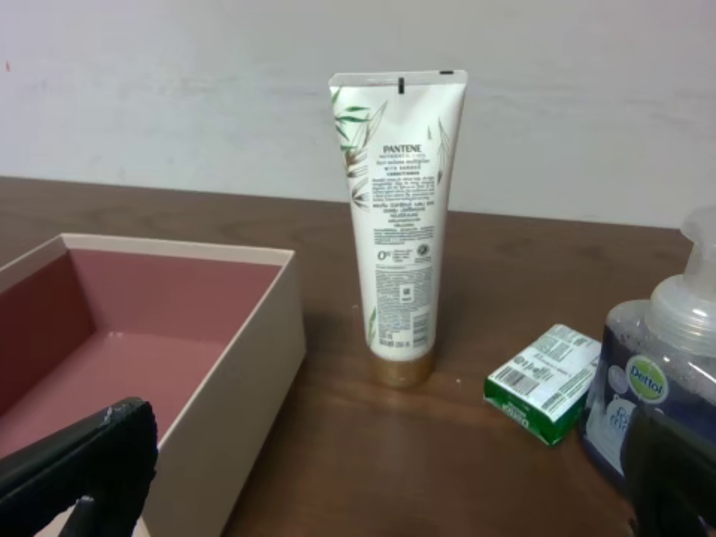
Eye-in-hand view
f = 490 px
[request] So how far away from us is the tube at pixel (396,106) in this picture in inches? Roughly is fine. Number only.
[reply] 11
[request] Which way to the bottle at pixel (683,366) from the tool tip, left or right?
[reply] right
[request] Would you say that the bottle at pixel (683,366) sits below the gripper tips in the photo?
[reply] no
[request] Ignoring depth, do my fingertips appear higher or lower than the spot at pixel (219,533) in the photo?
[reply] higher
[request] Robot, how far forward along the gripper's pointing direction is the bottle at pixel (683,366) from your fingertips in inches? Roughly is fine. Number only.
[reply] 4
